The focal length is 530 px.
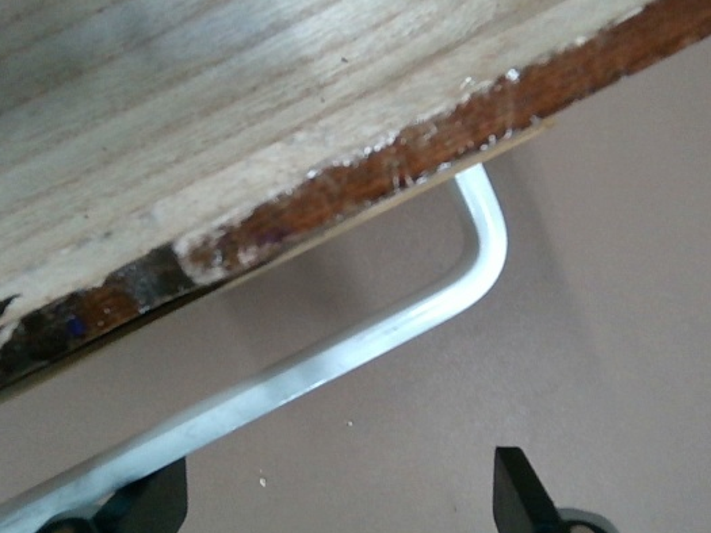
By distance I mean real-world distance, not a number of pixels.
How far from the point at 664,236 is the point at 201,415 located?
263mm

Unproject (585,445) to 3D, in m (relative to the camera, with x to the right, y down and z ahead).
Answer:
(0.128, 0.100, 0.285)

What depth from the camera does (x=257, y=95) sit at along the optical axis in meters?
0.173

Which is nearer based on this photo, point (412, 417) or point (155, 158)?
point (155, 158)

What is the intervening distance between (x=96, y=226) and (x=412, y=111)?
119mm

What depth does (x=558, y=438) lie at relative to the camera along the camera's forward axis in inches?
11.16

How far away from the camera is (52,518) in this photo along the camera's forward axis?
0.113m

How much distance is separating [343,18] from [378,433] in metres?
0.200

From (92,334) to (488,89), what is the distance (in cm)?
8.8

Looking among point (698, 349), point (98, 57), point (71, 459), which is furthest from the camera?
point (698, 349)

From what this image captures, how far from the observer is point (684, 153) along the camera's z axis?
0.279 meters

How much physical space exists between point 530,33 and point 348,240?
17.5 cm

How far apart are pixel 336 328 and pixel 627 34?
0.199 m

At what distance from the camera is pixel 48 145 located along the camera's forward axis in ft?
0.559

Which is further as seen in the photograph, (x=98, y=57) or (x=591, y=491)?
(x=591, y=491)

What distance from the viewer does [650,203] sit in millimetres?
279

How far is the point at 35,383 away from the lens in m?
0.105

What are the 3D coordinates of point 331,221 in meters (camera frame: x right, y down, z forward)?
(-0.005, -0.009, 0.100)

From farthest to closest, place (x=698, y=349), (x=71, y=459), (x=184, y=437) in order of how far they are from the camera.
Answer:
1. (x=698, y=349)
2. (x=71, y=459)
3. (x=184, y=437)

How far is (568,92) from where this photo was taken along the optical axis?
0.326 feet

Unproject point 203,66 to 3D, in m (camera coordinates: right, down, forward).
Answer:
(-0.049, -0.064, 0.171)

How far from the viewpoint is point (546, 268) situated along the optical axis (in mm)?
278

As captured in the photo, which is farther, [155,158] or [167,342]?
[167,342]
